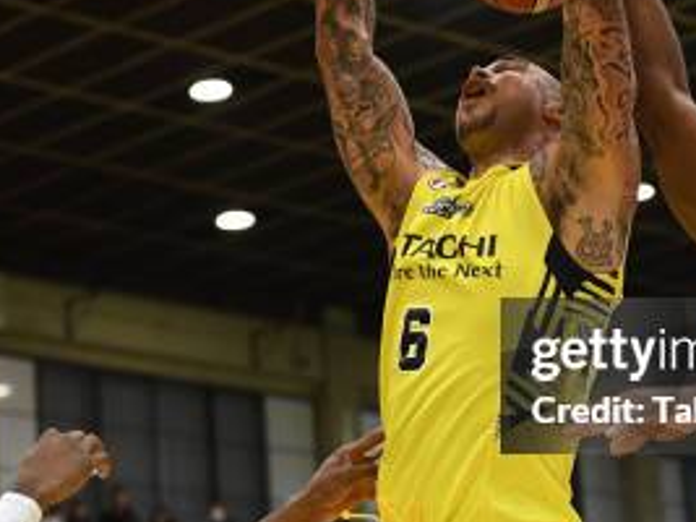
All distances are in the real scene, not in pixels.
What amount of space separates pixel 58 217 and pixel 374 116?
18273 millimetres

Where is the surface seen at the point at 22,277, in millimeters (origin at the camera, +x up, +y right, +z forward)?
(-163, -3136, 26068)

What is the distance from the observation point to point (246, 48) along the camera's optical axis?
1996cm

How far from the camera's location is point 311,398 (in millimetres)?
28480

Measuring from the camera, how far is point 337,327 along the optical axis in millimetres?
28681

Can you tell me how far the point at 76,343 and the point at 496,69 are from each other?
803 inches

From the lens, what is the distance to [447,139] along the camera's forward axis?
73.7 feet

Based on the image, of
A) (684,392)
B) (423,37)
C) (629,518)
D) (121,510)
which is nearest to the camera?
(684,392)

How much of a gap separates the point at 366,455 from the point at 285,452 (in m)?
21.7

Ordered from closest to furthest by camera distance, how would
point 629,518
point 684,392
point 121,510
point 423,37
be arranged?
1. point 684,392
2. point 423,37
3. point 121,510
4. point 629,518

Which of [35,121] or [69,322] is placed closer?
[35,121]

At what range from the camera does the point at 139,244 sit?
25.5 meters

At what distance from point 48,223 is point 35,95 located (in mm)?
3900

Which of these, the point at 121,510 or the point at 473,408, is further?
the point at 121,510

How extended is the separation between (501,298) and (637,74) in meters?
0.86

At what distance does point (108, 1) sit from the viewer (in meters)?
18.8

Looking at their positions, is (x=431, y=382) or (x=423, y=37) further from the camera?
(x=423, y=37)

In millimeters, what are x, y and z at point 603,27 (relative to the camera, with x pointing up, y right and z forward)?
(504, 552, 5836)

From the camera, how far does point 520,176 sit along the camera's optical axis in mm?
6039

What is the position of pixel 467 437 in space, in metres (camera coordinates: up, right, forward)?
(-0.38, 0.26, 5.81)

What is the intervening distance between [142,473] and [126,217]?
309 cm

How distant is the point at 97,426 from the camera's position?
2604 cm

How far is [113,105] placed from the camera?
69.7 feet
